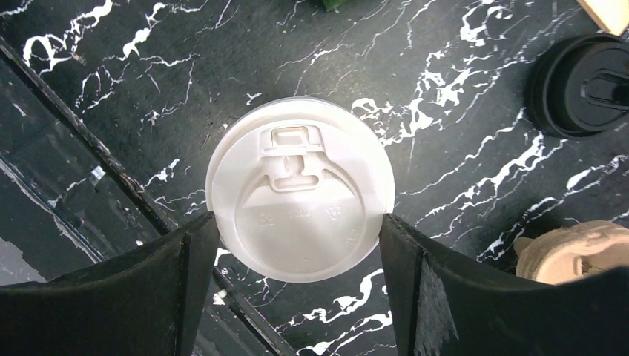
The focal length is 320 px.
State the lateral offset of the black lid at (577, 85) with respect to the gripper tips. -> Right 8.9 in.
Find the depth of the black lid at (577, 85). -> 10.3 in.
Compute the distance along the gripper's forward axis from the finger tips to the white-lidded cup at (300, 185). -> 0.2 in.
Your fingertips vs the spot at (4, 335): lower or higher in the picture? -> Higher.
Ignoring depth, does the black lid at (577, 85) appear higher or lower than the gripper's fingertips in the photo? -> Higher.
